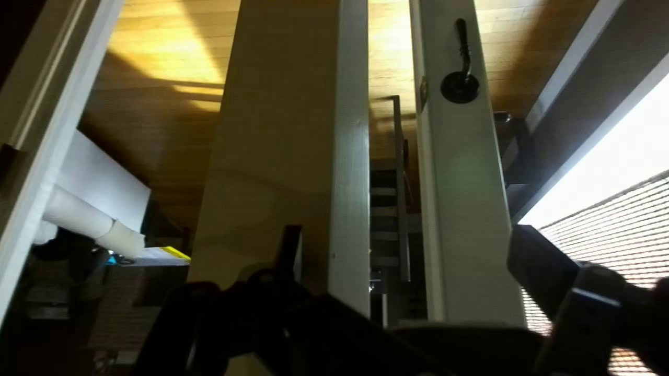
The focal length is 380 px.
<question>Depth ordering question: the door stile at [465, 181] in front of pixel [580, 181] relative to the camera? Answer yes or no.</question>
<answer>yes</answer>
